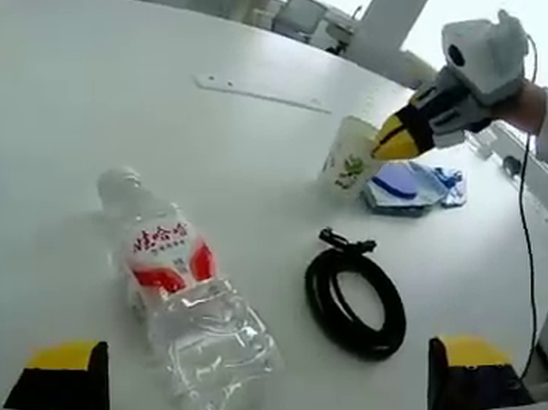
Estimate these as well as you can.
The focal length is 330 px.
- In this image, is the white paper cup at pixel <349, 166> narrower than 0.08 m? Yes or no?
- yes
